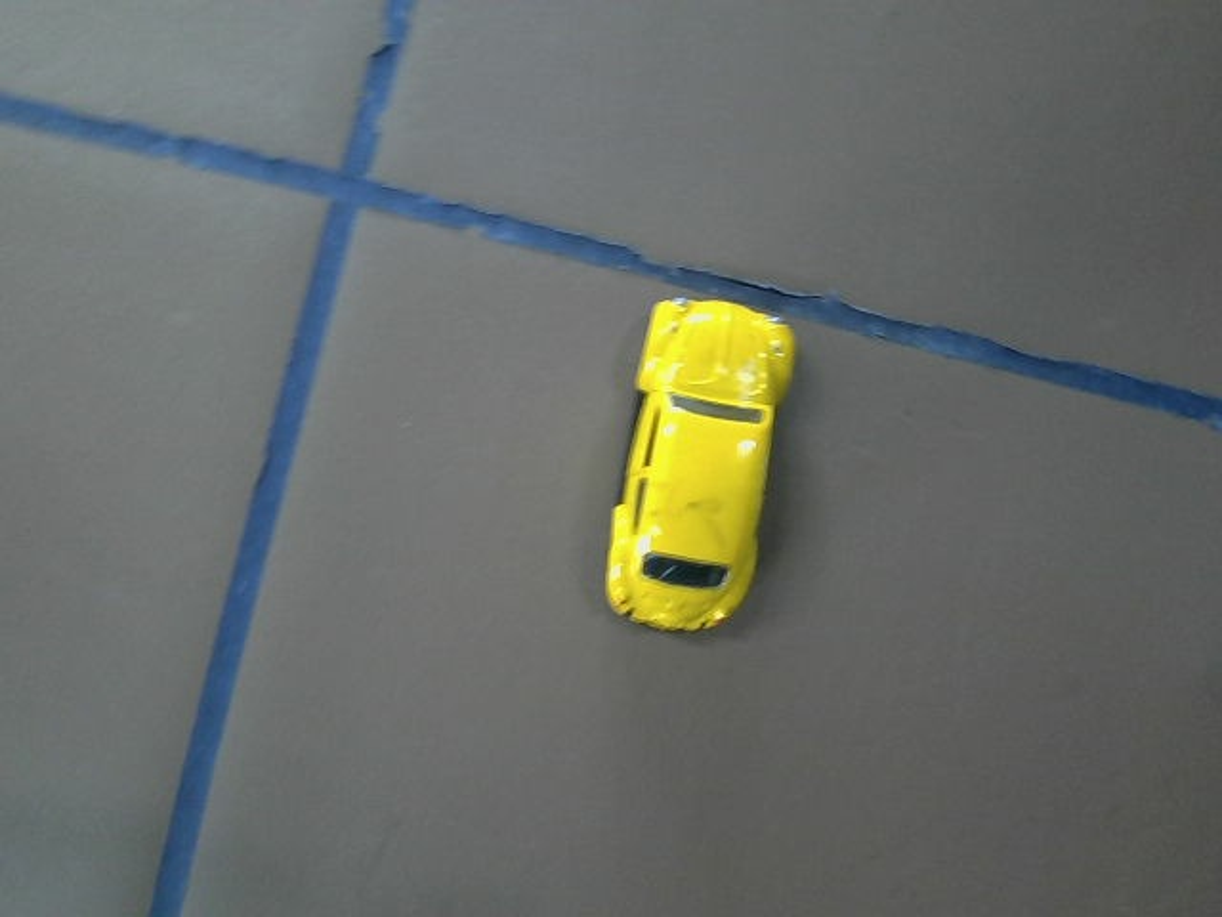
What's the minimum gripper opening that fits around the car at 715,373?
4.3 cm.
Before I go further, how long is the car at 715,373?
10.7 cm.
